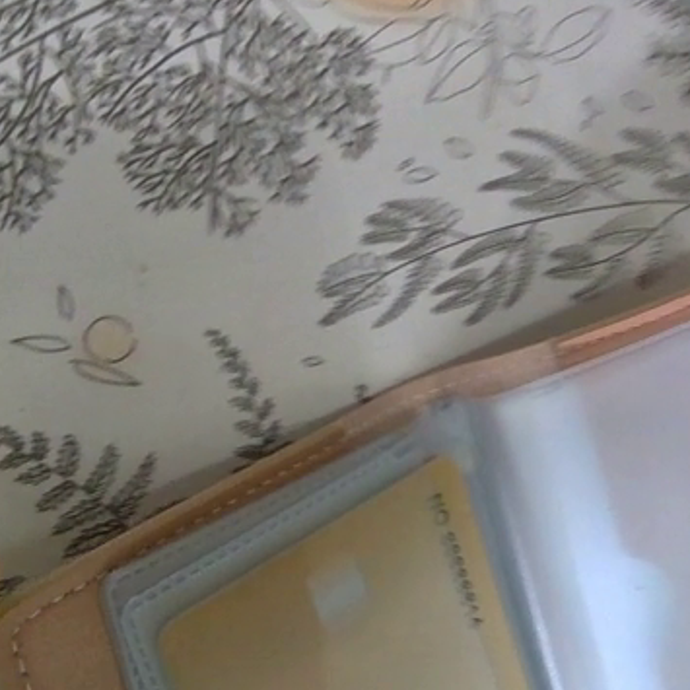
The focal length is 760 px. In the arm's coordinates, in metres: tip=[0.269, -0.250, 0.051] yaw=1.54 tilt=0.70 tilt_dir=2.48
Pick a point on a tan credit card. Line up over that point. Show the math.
Tan credit card: at (374, 622)
Where the gripper would land: (307, 509)
Error right in the image ≈ 0.011 m
Error up in the image ≈ -0.018 m
Image right, in the arm's axes = (cos(yaw), sin(yaw)) = (cos(1.54), sin(1.54)) = (0.031, 1.000)
Image up, in the arm's axes = (-sin(yaw), cos(yaw)) = (-1.000, 0.031)
Move = error right × image right + error up × image up = 0.011 × (0.031, 1.000) + (-0.018) × (-1.000, 0.031) = (0.018, 0.010) m
Target = tip + move = (0.269, -0.250) + (0.018, 0.010) = (0.287, -0.240) m
Length of the move = √(0.018² + 0.010²) = 0.021 m
Lined up to begin with (within 0.02 m)? 0.021 ≥ 0.02, so no
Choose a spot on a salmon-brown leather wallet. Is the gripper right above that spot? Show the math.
Salmon-brown leather wallet: at (49, 655)
Where the gripper would land: (307, 509)
Error right in the image ≈ -0.035 m
Error up in the image ≈ -0.016 m
Image right, in the arm's axes = (cos(yaw), sin(yaw)) = (cos(1.54), sin(1.54)) = (0.031, 1.000)
Image up, in the arm's axes = (-sin(yaw), cos(yaw)) = (-1.000, 0.031)
Move = error right × image right + error up × image up = -0.035 × (0.031, 1.000) + (-0.016) × (-1.000, 0.031) = (0.015, -0.035) m
Target = tip + move = (0.269, -0.250) + (0.015, -0.035) = (0.284, -0.285) m
Length of the move = √(0.015² + (-0.035)²) = 0.038 m
Lined up (within 0.02 m)? 0.038 ≥ 0.02, so no
